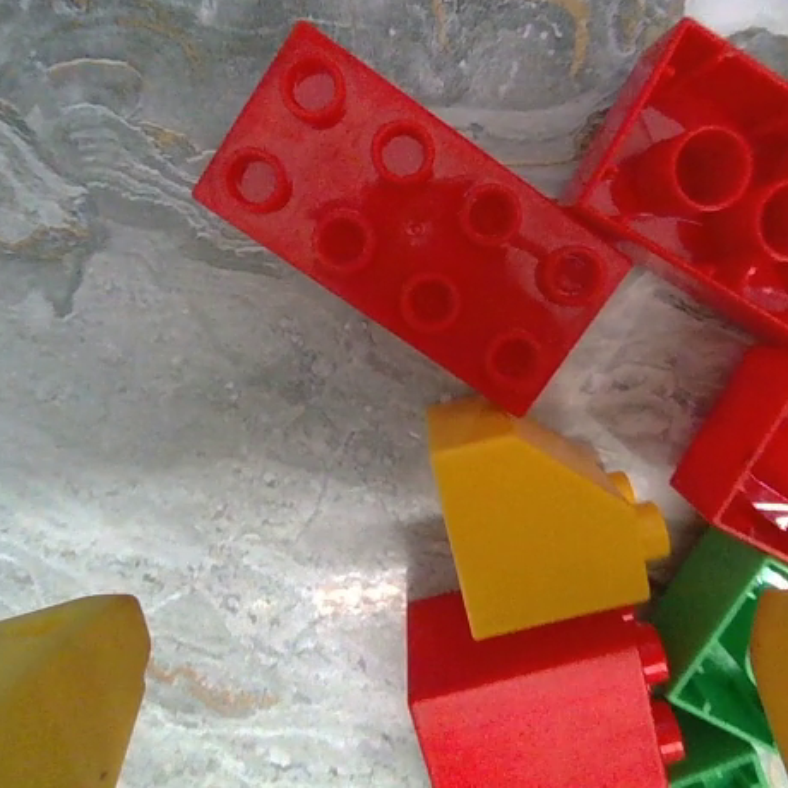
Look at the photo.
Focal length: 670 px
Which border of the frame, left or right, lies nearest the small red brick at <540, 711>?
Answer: right
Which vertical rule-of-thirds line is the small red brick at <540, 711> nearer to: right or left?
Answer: right
